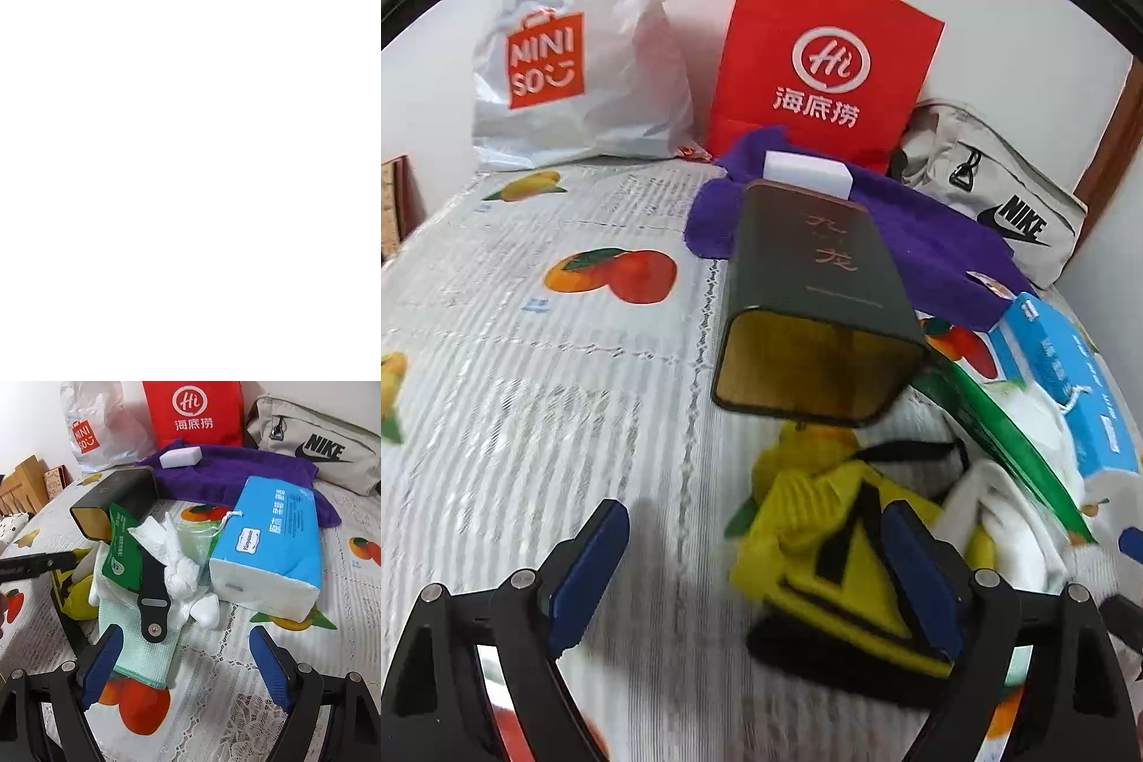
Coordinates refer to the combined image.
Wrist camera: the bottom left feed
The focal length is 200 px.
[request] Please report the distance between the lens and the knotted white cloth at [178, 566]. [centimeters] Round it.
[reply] 16 centimeters
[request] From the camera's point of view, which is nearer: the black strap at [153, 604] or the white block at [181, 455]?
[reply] The black strap
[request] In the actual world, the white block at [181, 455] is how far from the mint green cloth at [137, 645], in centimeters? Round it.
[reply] 37 centimeters
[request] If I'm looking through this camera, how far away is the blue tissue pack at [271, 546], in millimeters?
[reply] 136 millimeters
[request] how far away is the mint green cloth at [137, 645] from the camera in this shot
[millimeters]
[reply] 141 millimeters
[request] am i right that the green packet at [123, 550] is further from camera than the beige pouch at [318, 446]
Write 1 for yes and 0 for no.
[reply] 0
